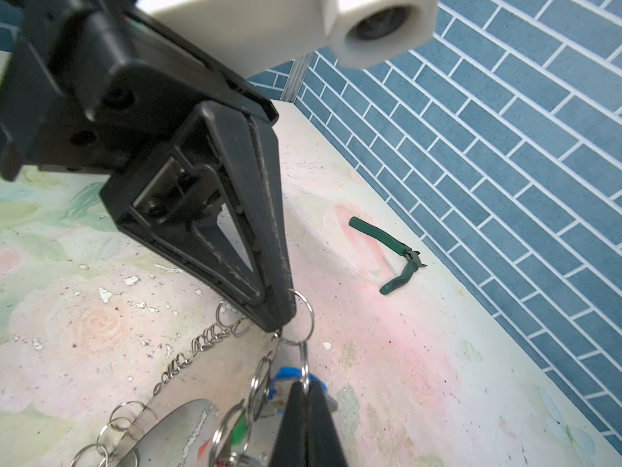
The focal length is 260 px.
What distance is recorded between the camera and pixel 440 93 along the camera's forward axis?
579mm

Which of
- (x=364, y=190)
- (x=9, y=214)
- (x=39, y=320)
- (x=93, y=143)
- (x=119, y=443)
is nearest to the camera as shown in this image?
(x=93, y=143)

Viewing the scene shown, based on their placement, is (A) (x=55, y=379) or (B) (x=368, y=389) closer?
(A) (x=55, y=379)

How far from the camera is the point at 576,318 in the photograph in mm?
490

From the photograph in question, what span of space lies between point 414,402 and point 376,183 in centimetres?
50.5

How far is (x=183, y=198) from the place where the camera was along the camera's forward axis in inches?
4.10

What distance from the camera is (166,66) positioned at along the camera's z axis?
0.242 feet

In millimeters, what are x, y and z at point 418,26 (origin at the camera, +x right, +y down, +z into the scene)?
(33, -60, 86)

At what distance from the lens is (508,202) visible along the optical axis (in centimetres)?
53.1

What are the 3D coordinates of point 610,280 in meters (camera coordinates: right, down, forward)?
(0.503, 0.074, 0.455)

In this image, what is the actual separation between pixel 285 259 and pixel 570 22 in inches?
24.70

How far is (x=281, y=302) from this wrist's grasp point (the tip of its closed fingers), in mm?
32

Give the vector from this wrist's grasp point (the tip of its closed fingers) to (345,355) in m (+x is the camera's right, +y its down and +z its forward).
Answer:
(0.046, 0.086, 0.227)

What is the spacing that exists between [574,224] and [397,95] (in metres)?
0.417

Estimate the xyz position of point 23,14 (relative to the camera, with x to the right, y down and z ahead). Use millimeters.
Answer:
(-71, -50, 65)

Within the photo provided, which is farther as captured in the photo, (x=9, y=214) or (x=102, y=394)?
(x=9, y=214)

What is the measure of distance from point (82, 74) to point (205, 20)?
42mm

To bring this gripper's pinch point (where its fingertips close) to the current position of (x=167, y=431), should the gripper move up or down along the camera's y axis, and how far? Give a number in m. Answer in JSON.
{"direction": "down", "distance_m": 0.090}

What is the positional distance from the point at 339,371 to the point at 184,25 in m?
0.311

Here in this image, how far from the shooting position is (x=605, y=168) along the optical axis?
1.444 feet

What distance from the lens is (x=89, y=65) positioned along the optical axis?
0.064 meters

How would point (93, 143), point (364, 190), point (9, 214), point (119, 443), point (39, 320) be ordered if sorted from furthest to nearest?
point (364, 190)
point (9, 214)
point (39, 320)
point (119, 443)
point (93, 143)

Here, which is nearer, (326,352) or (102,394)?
(102,394)

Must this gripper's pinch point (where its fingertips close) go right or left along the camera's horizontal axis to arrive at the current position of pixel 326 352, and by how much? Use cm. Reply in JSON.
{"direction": "right", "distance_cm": 2.2}

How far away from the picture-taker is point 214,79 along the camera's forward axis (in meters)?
0.096

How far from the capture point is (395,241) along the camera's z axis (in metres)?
0.527

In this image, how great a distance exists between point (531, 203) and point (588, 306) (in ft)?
0.631
